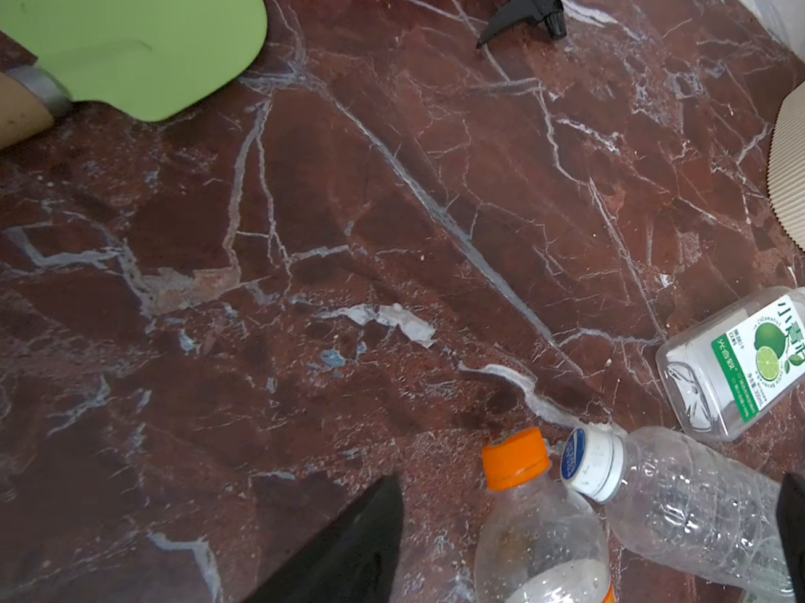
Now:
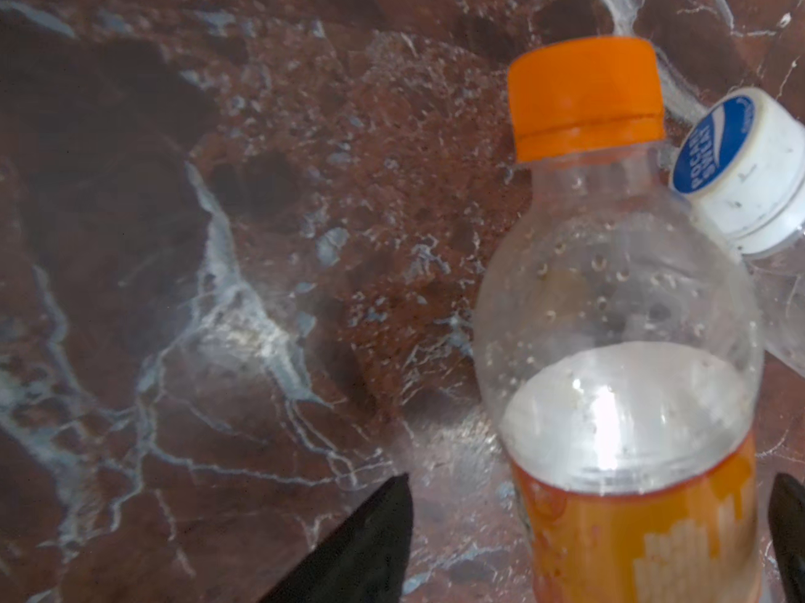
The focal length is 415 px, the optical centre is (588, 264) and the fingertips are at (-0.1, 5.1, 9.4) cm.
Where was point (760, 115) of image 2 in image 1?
[587, 443]
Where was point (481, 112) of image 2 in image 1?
[465, 456]
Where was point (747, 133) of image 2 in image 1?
[583, 452]
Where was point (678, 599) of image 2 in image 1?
out of view
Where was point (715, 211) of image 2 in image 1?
[578, 487]
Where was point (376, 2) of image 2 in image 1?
[417, 421]
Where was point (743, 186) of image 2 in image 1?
[586, 475]
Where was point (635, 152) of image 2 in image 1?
[540, 475]
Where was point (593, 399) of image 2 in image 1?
out of view
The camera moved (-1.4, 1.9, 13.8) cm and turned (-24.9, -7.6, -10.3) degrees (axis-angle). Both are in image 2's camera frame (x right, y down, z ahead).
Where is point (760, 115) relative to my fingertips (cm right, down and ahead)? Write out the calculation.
Same point in image 1: (587, 443)
Lens distortion: small, but non-square pixels can throw off triangulation
Depth ≈ 8.5 cm
Right of the camera ≈ 3.5 cm
Down from the camera ≈ -2.9 cm
Offset = (right, down, depth) - fingertips = (3.5, -2.9, 8.5) - (-0.1, 5.1, 9.4) = (3.6, -8.0, -0.9) cm
Between the fingers? no
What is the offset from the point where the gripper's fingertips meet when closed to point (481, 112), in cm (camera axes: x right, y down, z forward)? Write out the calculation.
Same point in image 1: (465, 456)
Lens distortion: small, but non-square pixels can throw off triangulation
Depth ≈ 10.6 cm
Right of the camera ≈ -2.8 cm
Down from the camera ≈ -3.6 cm
Offset = (right, down, depth) - fingertips = (-2.8, -3.6, 10.6) - (-0.1, 5.1, 9.4) = (-2.7, -8.7, 1.2) cm
Between the fingers? no
